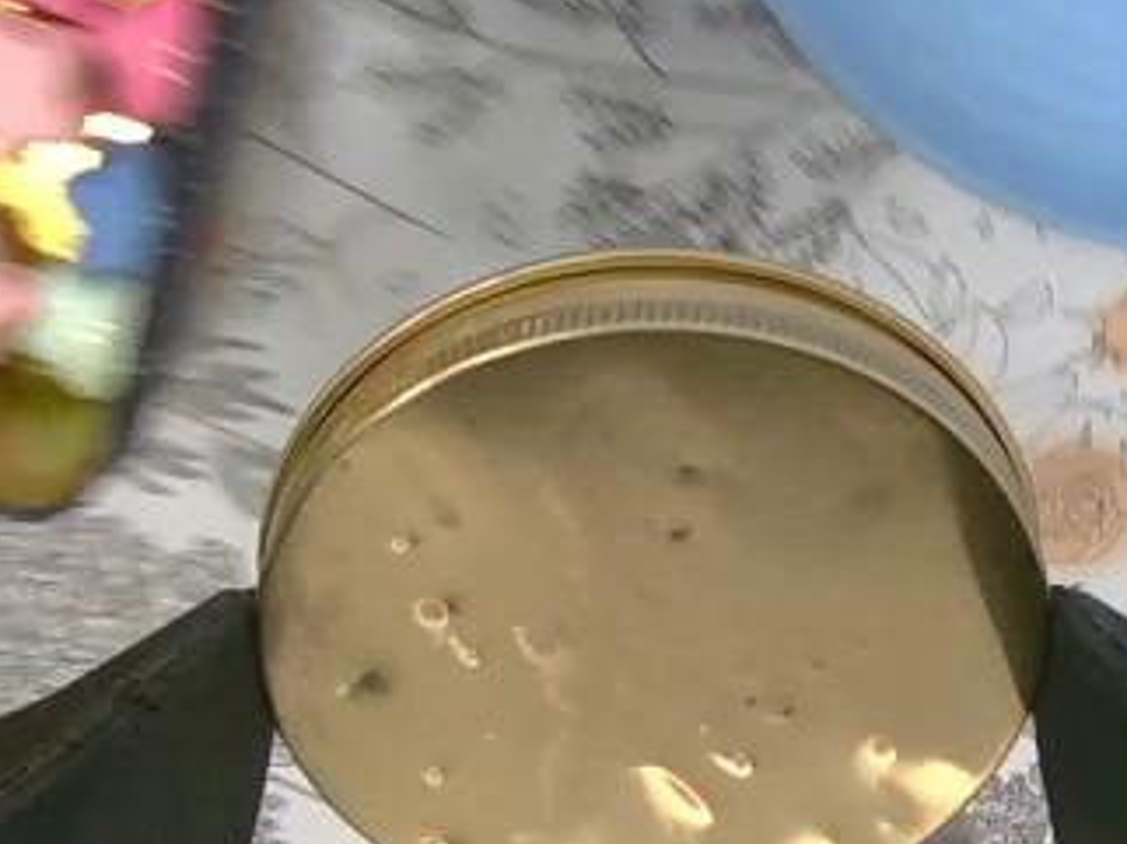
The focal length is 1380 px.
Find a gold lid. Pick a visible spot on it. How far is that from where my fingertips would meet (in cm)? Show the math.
Where the fingertips would meet: at (660, 624), depth ≈ 14.9 cm
Gold lid: at (652, 579), depth ≈ 13.2 cm
Ahead = object depth - fingertip depth = 13.2 - 14.9 = -1.7 cm
Right of the fingertips ≈ -0.1 cm
Down from the fingertips ≈ -0.6 cm
Total distance = √(ahead² + right² + down²) = √((-1.7)² + (-0.1)² + (-0.6)²) = 1.8 cm
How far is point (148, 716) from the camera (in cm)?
10.8
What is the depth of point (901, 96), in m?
0.21
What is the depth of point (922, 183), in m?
0.24
